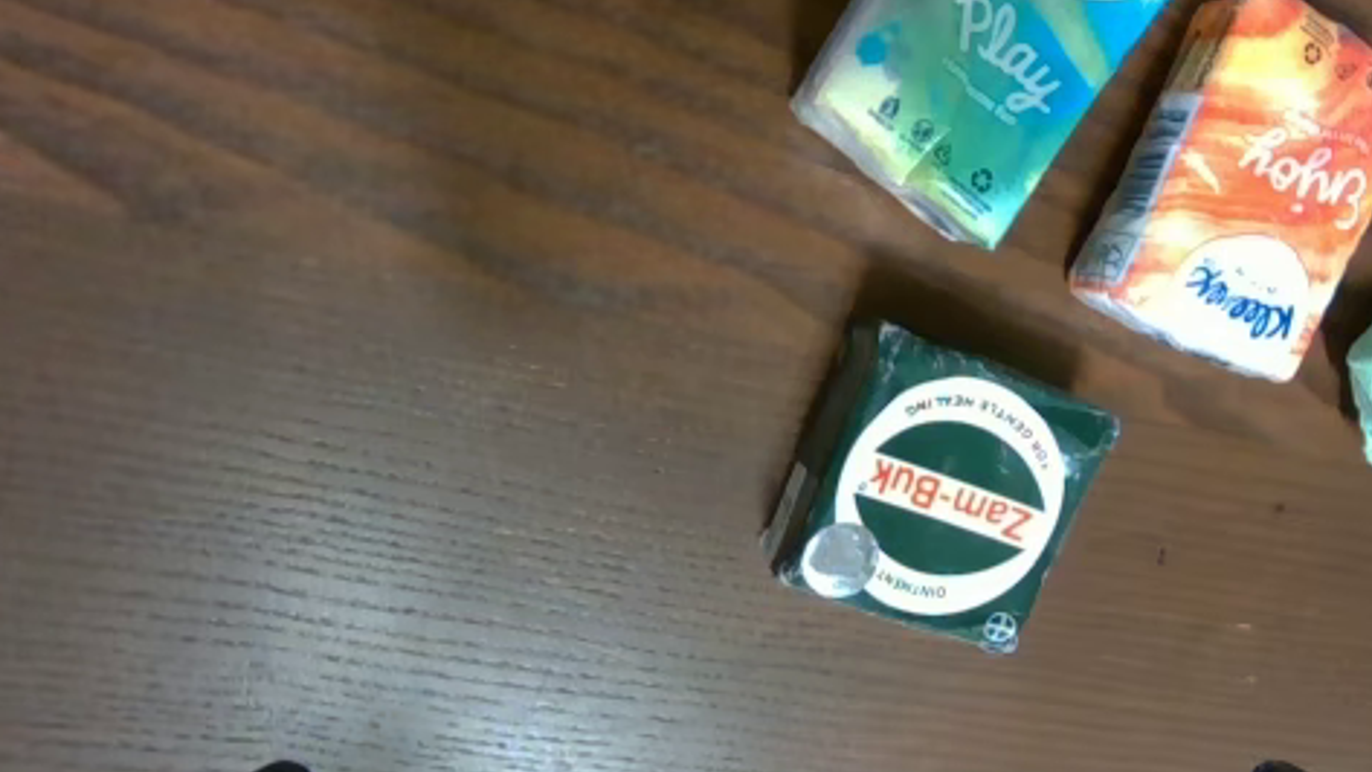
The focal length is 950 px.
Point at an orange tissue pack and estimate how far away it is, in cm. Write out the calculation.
Pixel: (1257, 181)
Edge pixels: (1171, 344), (1333, 23)
Apparent size = √((1333 - 1171)² + (344 - 23)²) = 360 px
Real size ≈ 7.5 cm
Distance = focal length × real size / apparent size = 950 × 7.5 / 360 = 19.8 cm
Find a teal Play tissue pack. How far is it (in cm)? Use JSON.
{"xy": [981, 65], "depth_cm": 18.2}
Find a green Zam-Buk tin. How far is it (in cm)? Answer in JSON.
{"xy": [947, 494], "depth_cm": 20.8}
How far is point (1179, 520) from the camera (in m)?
0.26
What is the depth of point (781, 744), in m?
0.24
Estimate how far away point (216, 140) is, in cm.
18.4
